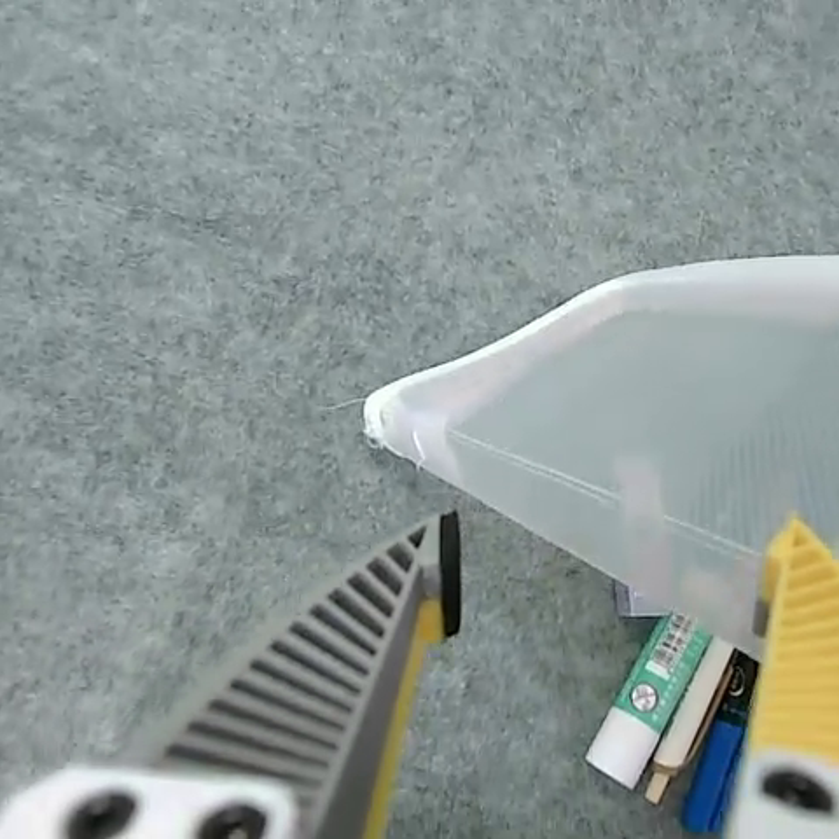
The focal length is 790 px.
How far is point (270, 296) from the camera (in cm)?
29.7
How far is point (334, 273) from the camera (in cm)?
30.4
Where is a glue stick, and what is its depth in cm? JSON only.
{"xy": [637, 721], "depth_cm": 28.1}
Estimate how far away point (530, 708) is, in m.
0.289
